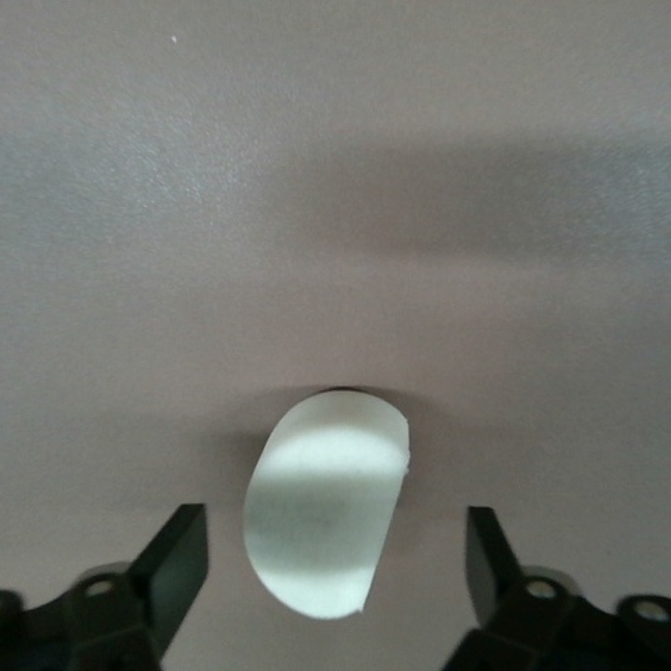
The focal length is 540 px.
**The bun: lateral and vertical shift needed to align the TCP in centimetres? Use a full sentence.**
Pointing the fingers straight at the bun calls for a shift of 0.3 cm to the left and 1.4 cm up.

